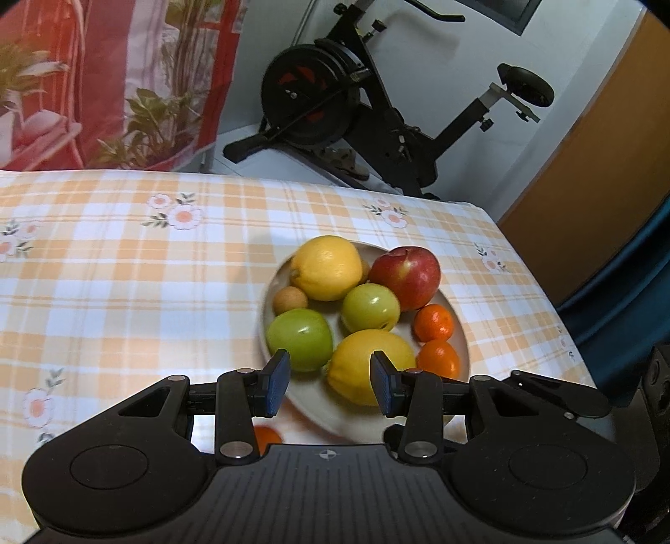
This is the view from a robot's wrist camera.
The camera is separated from the point at (475, 340) by 32cm.
Looking through the camera, the point at (96, 142) is about 46cm away.
Comparing the point at (547, 155) with the point at (557, 441), the nearer to the camera is the point at (557, 441).
From the viewpoint of this photo, the point at (385, 139) is 108cm away.
